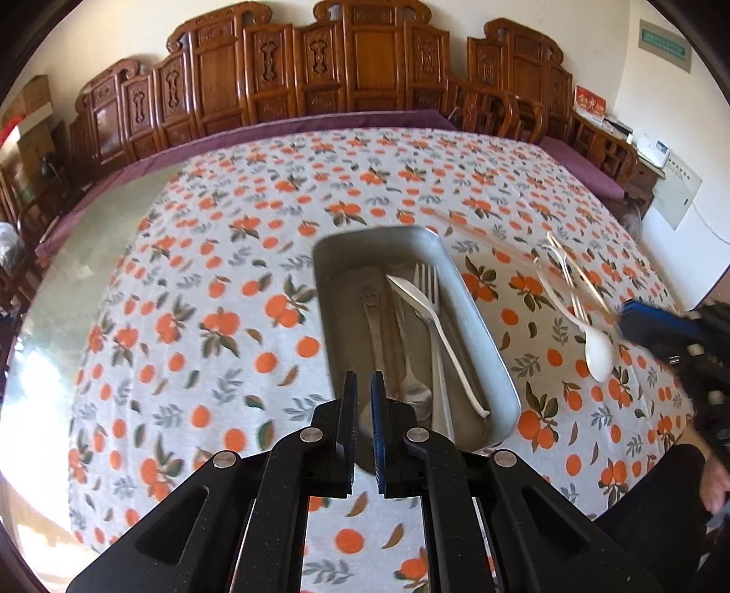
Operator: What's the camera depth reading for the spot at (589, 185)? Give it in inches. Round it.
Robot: The camera is separated from the spot at (589, 185) by 30 inches.
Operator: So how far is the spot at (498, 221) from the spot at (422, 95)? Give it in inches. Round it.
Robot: The direct distance between the spot at (498, 221) and the spot at (422, 95) works out to 42 inches.
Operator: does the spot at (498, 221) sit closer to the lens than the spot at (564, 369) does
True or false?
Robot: false
